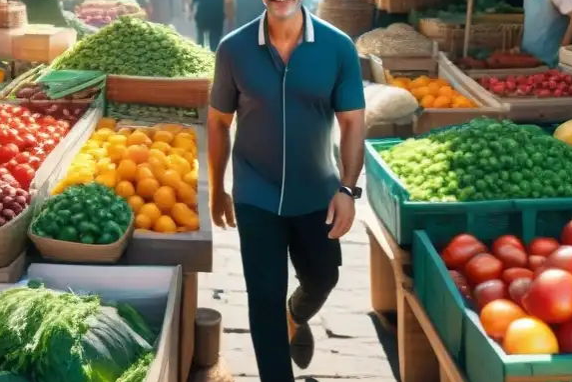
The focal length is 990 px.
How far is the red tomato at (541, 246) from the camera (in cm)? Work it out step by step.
Endpoints: (528, 245), (557, 248)
Physical span: about 12.8 cm
Apparent span = sqrt((557 - 528)^2 + (248 - 245)^2) = 29 px
Depth = focal length * physical span / apparent span = 990 * 12.8 / 29 = 437.0 cm
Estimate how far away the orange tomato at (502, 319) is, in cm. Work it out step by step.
Endpoints: (516, 303), (487, 334)
Physical span: about 15.2 cm
Apparent span = sqrt((516 - 487)^2 + (334 - 303)^2) = 42 px
Depth = focal length * physical span / apparent span = 990 * 15.2 / 42 = 358.3 cm
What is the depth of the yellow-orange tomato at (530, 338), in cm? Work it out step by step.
Endpoints: (502, 342), (558, 342)
Physical span: about 18.8 cm
Apparent span = 558 - 502 = 56 px
Depth = focal length * physical span / apparent span = 990 * 18.8 / 56 = 332.4 cm
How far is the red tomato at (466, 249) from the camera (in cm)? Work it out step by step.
Endpoints: (444, 262), (478, 239)
Physical span: about 18.2 cm
Apparent span = sqrt((478 - 444)^2 + (262 - 239)^2) = 41 px
Depth = focal length * physical span / apparent span = 990 * 18.2 / 41 = 439.5 cm
